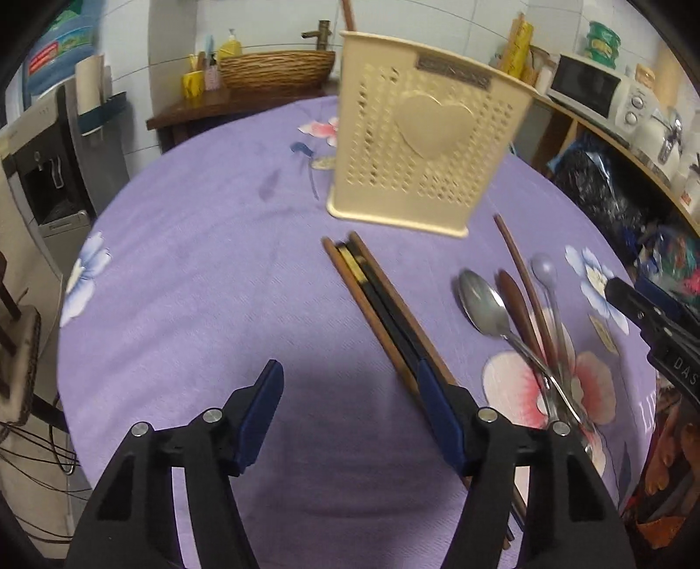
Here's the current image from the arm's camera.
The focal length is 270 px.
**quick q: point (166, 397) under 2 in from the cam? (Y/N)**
N

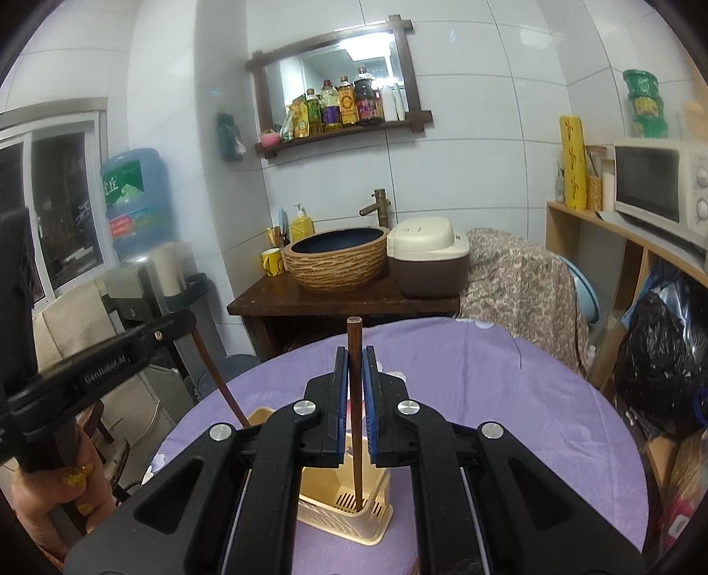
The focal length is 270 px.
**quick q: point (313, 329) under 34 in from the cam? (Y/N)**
N

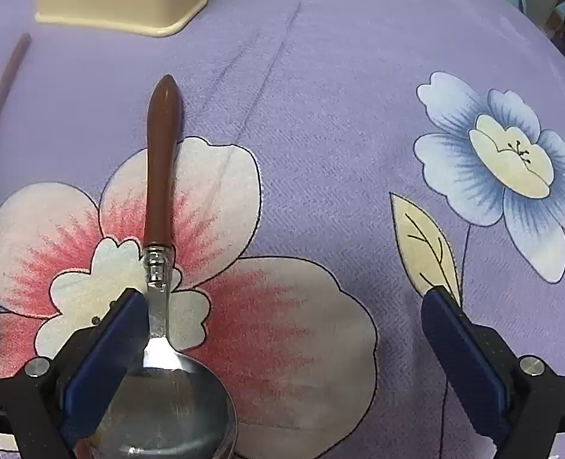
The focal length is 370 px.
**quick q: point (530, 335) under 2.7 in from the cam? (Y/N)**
N

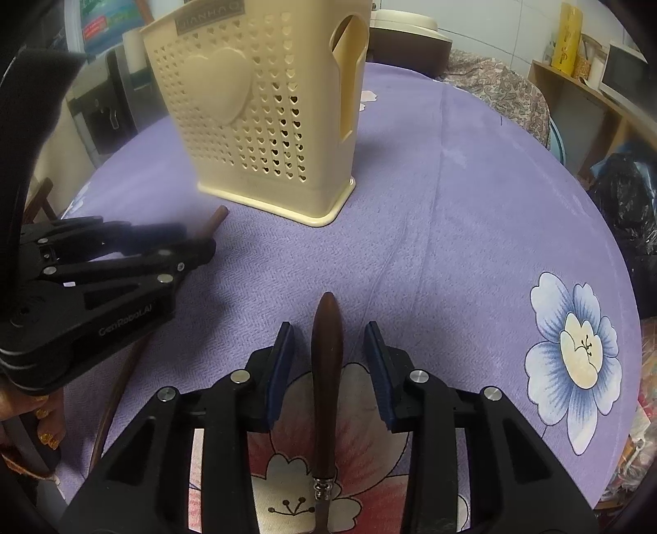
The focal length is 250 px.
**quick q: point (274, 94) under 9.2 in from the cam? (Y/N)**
Y

